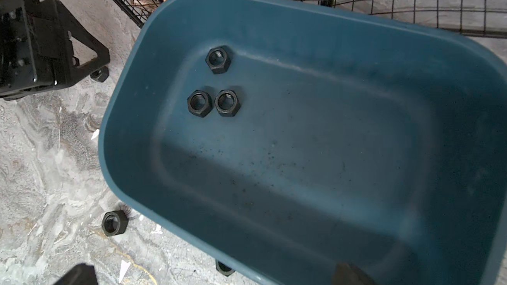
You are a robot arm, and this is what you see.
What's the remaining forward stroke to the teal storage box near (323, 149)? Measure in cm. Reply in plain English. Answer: Along the gripper's pointing direction, the teal storage box near (323, 149) lies ahead of the fingertips by 12 centimetres.
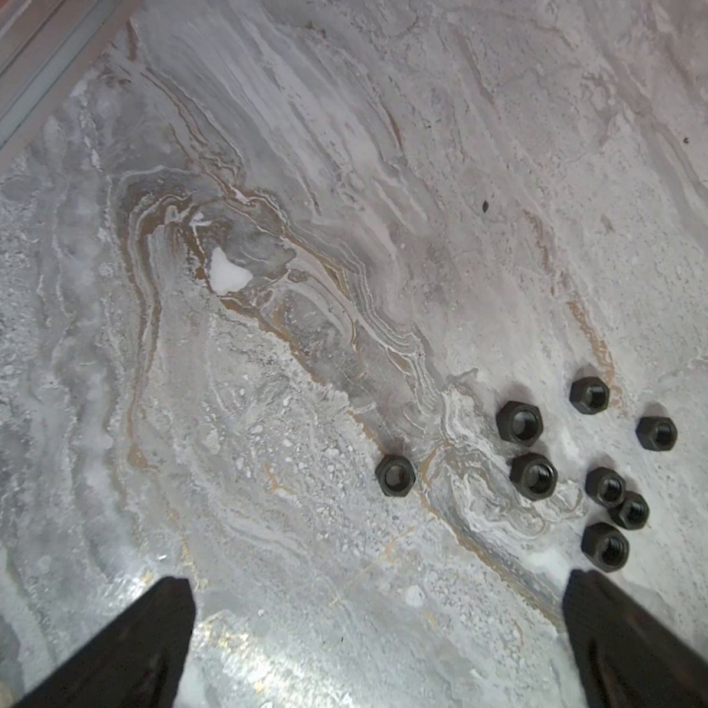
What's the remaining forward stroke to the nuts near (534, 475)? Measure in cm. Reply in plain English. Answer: Along the gripper's pointing direction, the nuts near (534, 475) lies ahead of the fingertips by 10 centimetres.
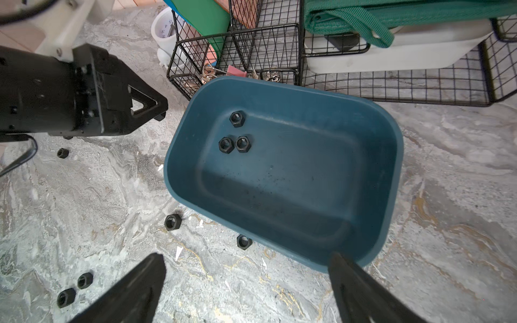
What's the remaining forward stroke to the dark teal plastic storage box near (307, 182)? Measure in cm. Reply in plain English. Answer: Along the gripper's pointing direction, the dark teal plastic storage box near (307, 182) lies ahead of the fingertips by 14 centimetres.
